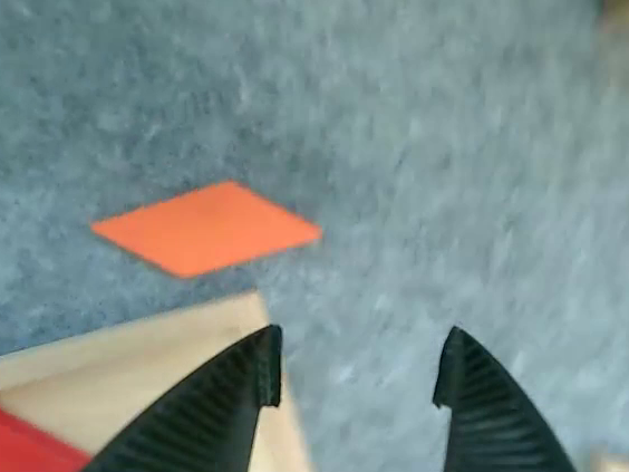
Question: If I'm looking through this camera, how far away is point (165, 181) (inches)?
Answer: 6.7 in.

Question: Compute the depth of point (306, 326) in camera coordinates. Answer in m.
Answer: It's roughly 0.176 m from the lens.

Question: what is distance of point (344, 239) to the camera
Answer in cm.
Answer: About 17.1 cm from the camera.

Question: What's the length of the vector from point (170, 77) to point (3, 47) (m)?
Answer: My estimate is 0.056 m.

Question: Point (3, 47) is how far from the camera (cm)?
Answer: Estimated at 16.7 cm.

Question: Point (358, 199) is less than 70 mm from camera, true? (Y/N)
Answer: N

